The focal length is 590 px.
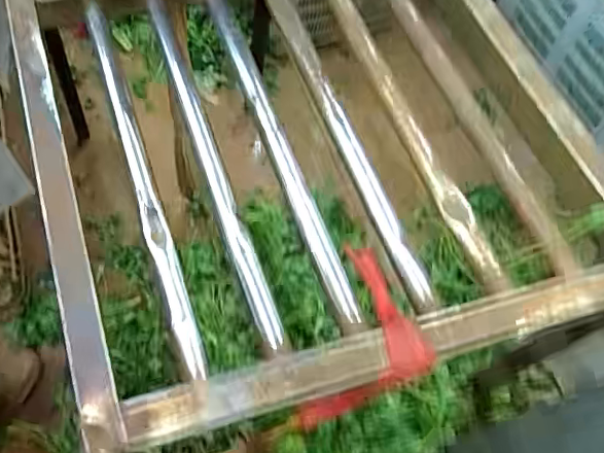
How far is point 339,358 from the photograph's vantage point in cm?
40.3

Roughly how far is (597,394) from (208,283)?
2.701 feet

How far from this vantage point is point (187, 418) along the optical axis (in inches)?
14.38

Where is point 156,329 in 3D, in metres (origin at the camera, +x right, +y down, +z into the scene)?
(-0.301, 0.215, 1.184)

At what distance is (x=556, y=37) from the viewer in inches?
66.16

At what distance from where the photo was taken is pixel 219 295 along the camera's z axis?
116.5cm

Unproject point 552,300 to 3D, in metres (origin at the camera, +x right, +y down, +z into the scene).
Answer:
(0.177, 0.053, 0.450)

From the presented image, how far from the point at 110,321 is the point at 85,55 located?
2.046ft

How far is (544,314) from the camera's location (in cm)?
44.5

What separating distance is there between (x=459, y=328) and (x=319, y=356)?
0.334ft

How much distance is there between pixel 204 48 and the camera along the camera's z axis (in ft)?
4.809

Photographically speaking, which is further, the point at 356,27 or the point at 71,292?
the point at 71,292

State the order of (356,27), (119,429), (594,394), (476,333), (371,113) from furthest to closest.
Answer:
1. (371,113)
2. (356,27)
3. (594,394)
4. (476,333)
5. (119,429)

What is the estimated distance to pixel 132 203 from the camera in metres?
1.325

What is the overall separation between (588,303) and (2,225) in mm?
1047

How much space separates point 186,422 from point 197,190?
0.907 m

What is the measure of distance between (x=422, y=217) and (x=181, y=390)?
1.131m

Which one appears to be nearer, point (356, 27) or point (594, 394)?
point (594, 394)

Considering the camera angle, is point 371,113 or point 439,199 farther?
point 371,113

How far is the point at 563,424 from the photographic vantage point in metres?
0.523

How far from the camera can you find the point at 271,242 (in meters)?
1.221

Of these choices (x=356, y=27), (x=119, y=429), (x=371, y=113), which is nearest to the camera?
(x=119, y=429)

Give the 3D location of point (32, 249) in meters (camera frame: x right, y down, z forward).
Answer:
(-0.574, 0.050, 1.188)
